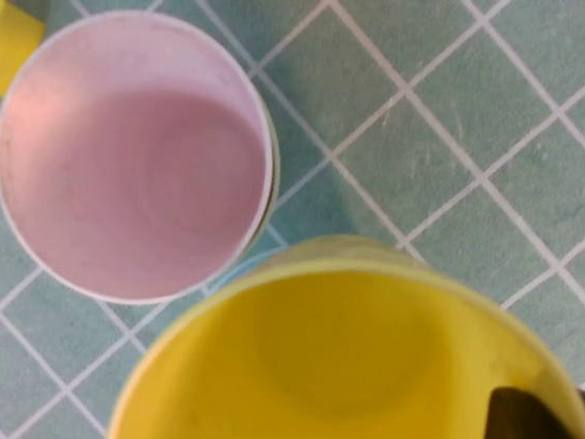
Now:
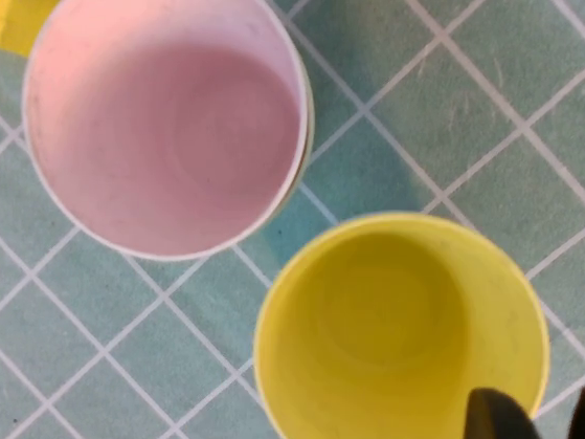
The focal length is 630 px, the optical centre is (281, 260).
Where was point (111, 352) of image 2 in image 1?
[74, 391]
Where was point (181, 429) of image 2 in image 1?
out of view
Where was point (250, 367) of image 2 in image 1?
hidden
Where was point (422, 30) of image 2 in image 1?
[387, 84]
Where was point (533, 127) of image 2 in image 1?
[490, 178]
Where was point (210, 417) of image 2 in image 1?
out of view
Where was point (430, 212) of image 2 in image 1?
[394, 255]
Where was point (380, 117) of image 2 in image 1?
[346, 164]
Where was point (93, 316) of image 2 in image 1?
[57, 354]
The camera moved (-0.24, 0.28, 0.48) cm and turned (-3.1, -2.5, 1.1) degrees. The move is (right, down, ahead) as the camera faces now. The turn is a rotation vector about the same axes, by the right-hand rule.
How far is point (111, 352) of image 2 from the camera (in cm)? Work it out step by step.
Same point in image 1: (74, 391)
Lens distortion: small
Without the rotation = (74, 391) rotated by (3.1, 2.5, -1.1) degrees = (108, 358)
Disparity in y = 358 - 352 = 6 px, too small to triangulate
Depth ≈ 29.1 cm
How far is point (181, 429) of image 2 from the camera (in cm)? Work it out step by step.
Same point in image 1: out of view, so can't triangulate
Depth ≈ 29.4 cm
